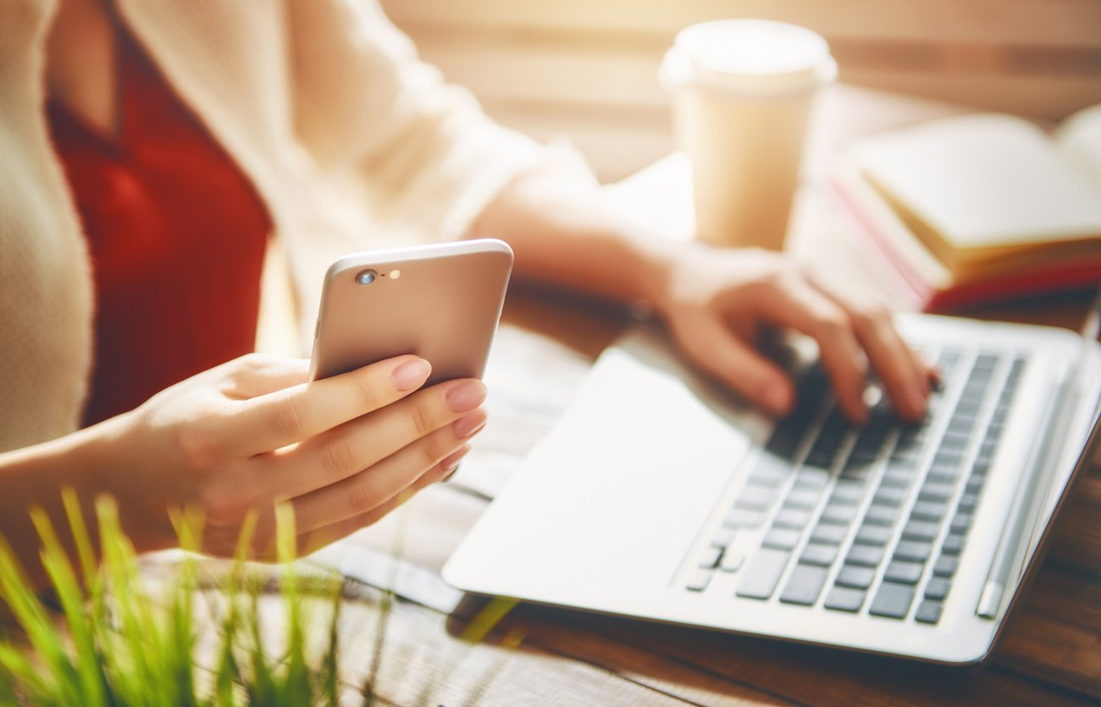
Query: Find the real distance, not the image one, between the white coffee cup at column 744, row 121 and the silver smartphone at column 413, row 308. Use cm.
Result: 30.5
Query: Depth to the silver smartphone at column 413, row 308, please. Use cm.
Result: 55.9
Query: Between pixel column 977, row 472 and the white coffee cup at column 744, row 121, which is at greater depth?
Result: white coffee cup at column 744, row 121
Query: What is the Euclidean distance between pixel column 189, row 142 and the coffee cup lid at column 748, row 58? Use cm.
Result: 31.7
